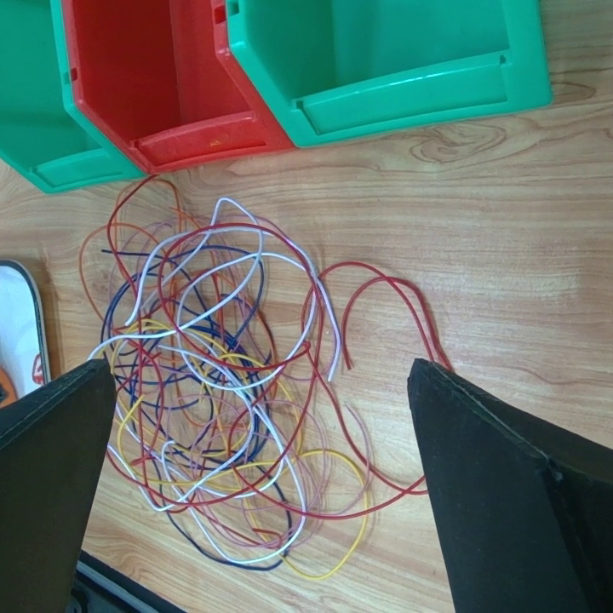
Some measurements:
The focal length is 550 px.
### In the camera image, which side of the green bin @ (441, 75) is the hand on: right or left? Answer in JSON.
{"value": "left"}

### In the wrist camera image, does the red bin @ (164, 92) need to be moved right or left to be at the green bin @ (441, 75)? Answer in JSON.
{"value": "right"}

### to bring the green bin @ (441, 75) to the red bin @ (164, 92), closer to camera or farther from camera? Answer in JSON.
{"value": "farther"}

